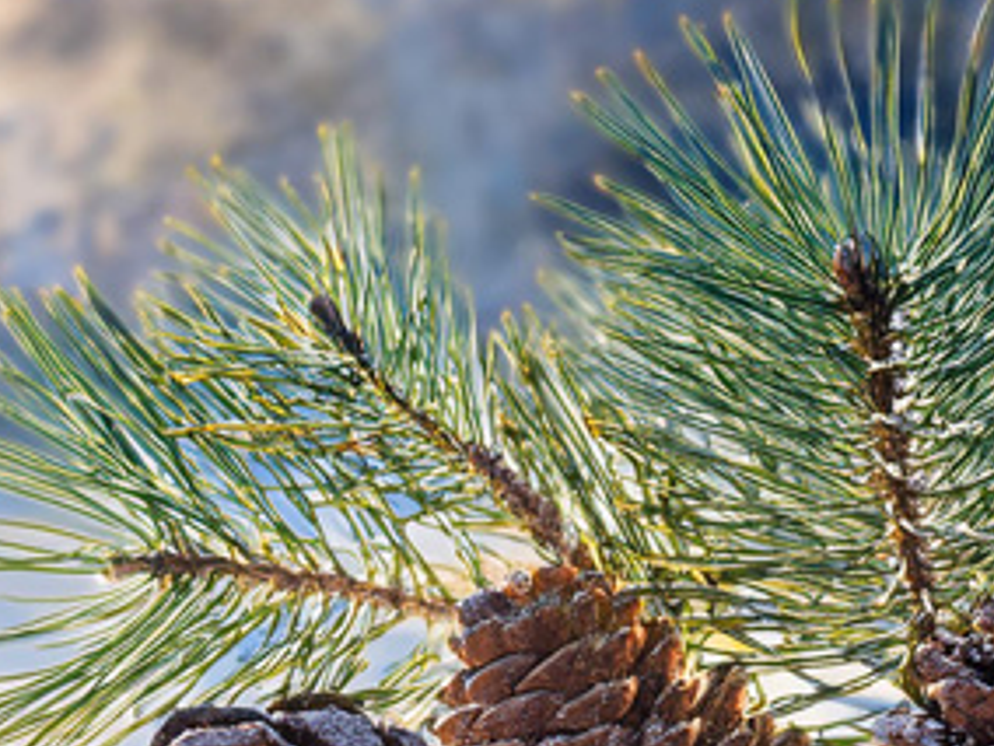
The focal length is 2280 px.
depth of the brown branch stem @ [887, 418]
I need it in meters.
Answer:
Estimated at 0.280 m.
